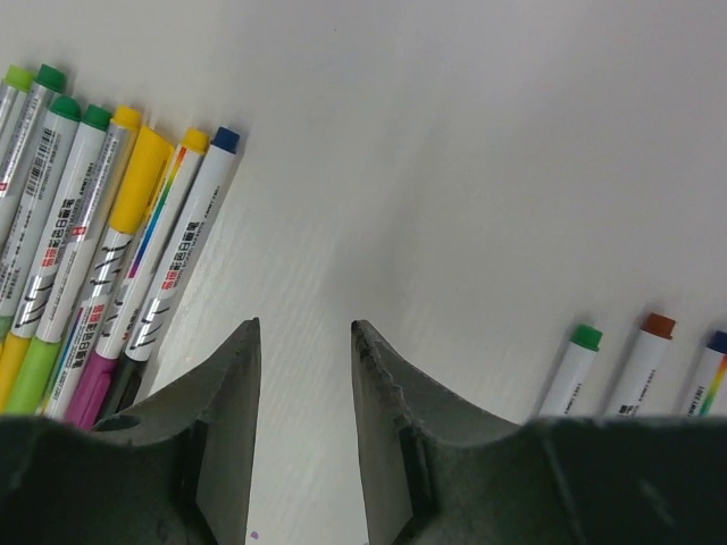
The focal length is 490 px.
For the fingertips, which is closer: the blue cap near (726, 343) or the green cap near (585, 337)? When the blue cap near (726, 343) and the green cap near (585, 337) are compared by distance to the fingertips, the closer is the green cap.
